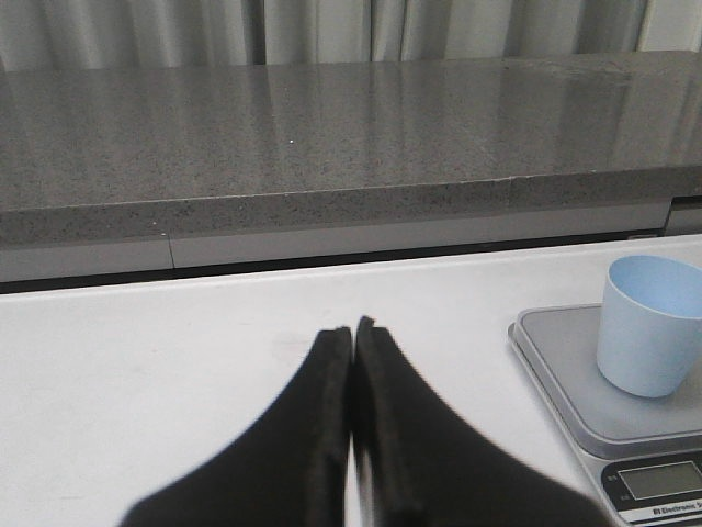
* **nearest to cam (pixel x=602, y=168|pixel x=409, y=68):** Pixel x=602, y=168
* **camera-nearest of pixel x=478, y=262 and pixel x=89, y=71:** Pixel x=478, y=262
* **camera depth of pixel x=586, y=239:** 66.1 centimetres
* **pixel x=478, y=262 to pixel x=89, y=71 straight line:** 84.2 centimetres
